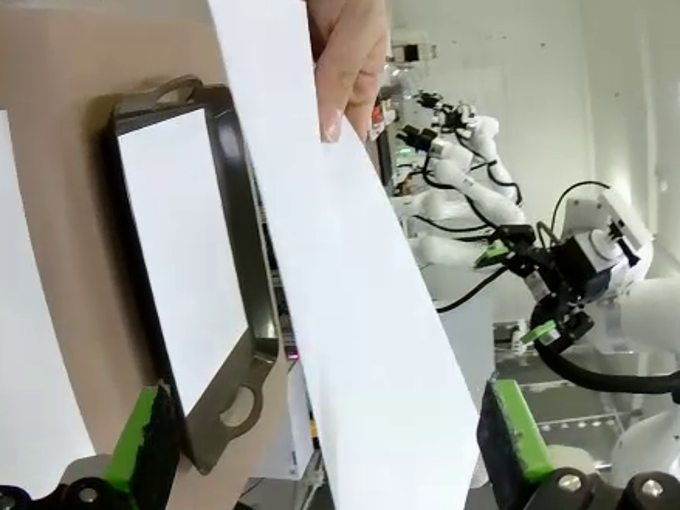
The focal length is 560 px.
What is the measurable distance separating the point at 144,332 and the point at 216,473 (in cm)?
23.1

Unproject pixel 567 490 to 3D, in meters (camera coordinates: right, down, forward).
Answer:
(0.045, 0.047, 0.097)

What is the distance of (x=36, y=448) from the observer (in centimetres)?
34.6

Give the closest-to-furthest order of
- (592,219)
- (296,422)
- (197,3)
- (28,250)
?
(28,250) → (592,219) → (296,422) → (197,3)

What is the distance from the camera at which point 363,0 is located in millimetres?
255

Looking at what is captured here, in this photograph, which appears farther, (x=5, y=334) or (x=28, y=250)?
(x=28, y=250)

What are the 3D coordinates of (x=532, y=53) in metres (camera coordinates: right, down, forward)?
(1.726, -1.764, 4.555)

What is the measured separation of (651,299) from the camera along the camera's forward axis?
640 mm

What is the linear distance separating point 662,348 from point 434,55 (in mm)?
4475

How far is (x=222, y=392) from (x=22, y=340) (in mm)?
335

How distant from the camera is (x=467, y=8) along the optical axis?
4519 mm

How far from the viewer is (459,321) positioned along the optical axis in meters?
2.326

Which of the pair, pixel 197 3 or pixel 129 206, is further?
pixel 197 3

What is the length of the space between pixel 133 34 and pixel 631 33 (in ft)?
13.423

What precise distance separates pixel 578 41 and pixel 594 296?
463.8 centimetres

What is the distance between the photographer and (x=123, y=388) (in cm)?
46.6

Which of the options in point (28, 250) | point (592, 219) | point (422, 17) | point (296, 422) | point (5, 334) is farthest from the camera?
point (422, 17)

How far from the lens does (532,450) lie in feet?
0.378

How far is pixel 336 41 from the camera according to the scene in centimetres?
25.4

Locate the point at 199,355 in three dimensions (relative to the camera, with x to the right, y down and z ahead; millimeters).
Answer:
(-156, 113, 604)

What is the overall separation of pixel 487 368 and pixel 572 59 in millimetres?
3445

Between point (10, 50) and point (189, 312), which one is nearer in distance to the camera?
point (10, 50)

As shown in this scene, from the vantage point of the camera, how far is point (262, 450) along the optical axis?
30.84 inches
